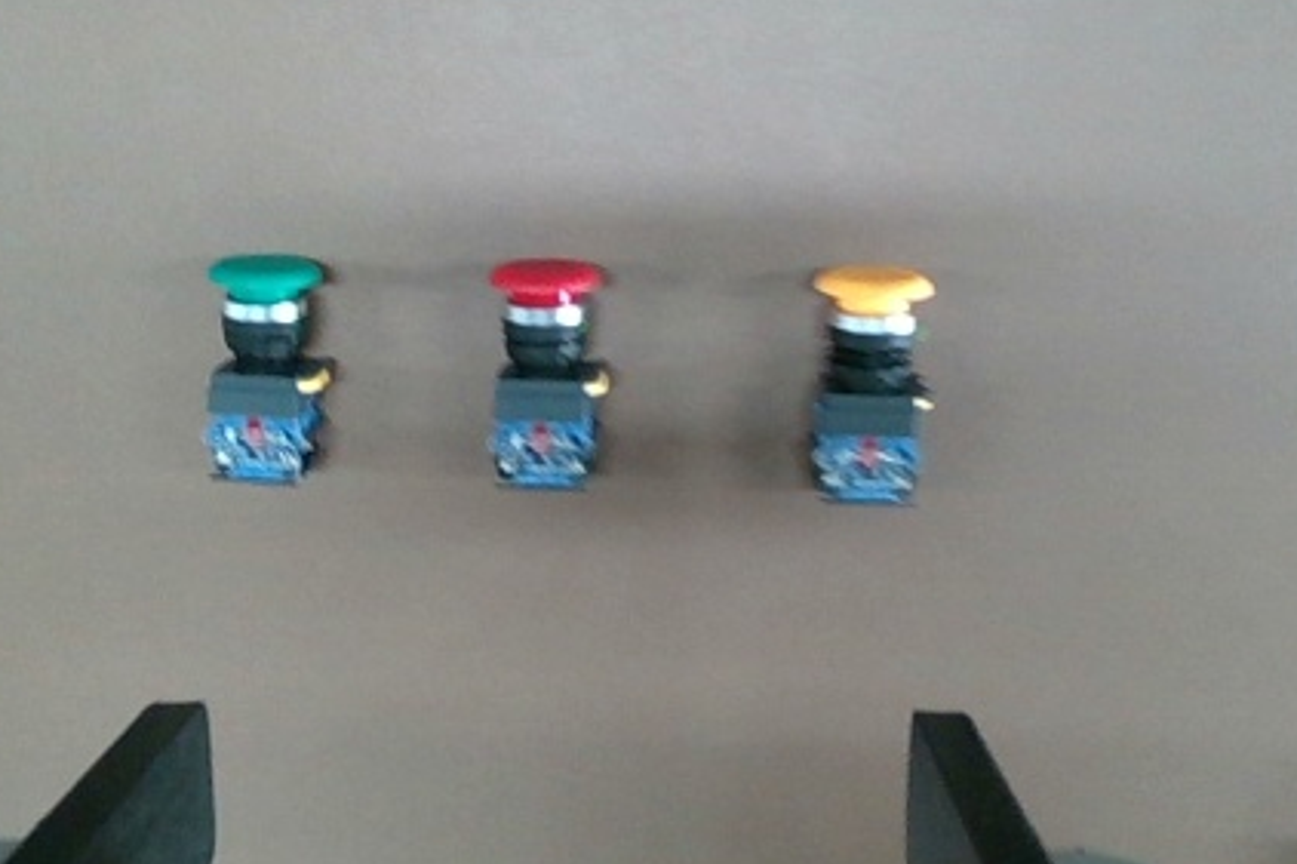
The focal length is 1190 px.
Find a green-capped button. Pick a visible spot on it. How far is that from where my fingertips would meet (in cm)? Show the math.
Where the fingertips would meet: at (572, 742), depth ≈ 16.4 cm
Green-capped button: at (250, 275), depth ≈ 41.2 cm
Forward = object depth − fingertip depth = 41.2 − 16.4 = 24.8 cm
Right of the fingertips ≈ -12.8 cm
Down from the fingertips ≈ -7.1 cm
Straight-line distance = √(forward² + right² + down²) = √(24.8² + (-12.8)² + (-7.1)²) = 28.8 cm
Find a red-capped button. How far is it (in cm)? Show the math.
Position in the image: (536, 281)
Opposite edges: (493, 282), (603, 282)
Size in pixels = 603 − 493 = 110 px
Real size ≈ 3.8 cm
Depth = focal length × real size / size in pixels = 1190 × 3.8 / 110 = 41.1 cm
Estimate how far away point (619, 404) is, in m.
0.444
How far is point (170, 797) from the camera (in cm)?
13.7
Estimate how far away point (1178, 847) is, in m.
0.465
